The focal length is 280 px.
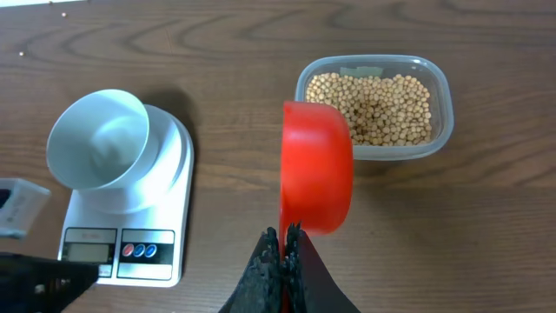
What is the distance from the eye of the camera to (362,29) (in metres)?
0.42

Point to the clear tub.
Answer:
[439,140]

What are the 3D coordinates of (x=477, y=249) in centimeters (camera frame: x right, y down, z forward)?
(22.0, 10.2, 30.4)

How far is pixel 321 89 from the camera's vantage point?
0.32 m

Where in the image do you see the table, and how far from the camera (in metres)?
(486, 235), 0.307 metres

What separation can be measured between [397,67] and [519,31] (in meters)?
0.23

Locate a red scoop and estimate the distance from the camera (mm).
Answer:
(317, 165), 108 mm

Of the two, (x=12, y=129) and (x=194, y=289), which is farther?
(x=12, y=129)

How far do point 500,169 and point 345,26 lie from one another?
0.925 ft

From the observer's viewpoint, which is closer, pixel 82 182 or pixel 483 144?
pixel 82 182

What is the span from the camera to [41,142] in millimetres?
414

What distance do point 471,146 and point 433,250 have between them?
137 mm

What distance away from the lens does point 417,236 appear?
0.32 meters

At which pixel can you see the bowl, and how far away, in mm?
(96,140), 355 mm

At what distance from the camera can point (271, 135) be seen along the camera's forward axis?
37.6 cm

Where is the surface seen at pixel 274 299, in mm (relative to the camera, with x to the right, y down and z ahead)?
(0, 33, 65)

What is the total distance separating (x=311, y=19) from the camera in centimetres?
43.5

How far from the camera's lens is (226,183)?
14.22 inches

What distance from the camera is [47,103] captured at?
43.8cm

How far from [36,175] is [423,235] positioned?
1.687ft

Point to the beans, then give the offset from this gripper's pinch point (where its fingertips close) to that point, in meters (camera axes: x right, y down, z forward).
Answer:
[373, 108], offset (0.112, -0.088, 0.225)

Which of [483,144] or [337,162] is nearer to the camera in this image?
[337,162]
